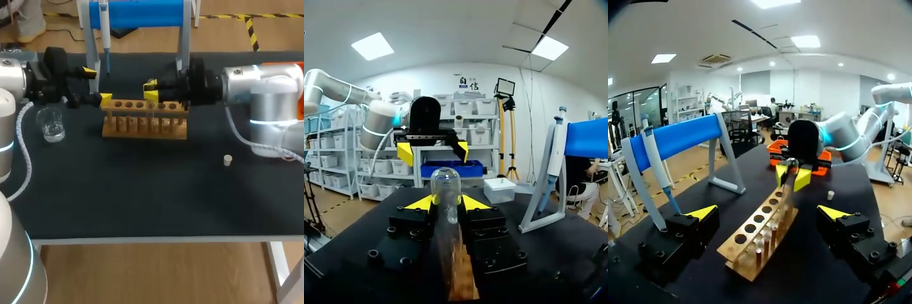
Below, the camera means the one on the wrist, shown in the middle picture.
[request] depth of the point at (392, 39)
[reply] 134 centimetres
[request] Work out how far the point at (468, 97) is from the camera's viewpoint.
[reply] 227 centimetres
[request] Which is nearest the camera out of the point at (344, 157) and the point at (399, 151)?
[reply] the point at (399, 151)
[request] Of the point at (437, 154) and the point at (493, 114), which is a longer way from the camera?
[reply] the point at (437, 154)
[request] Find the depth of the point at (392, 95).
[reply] 176 centimetres
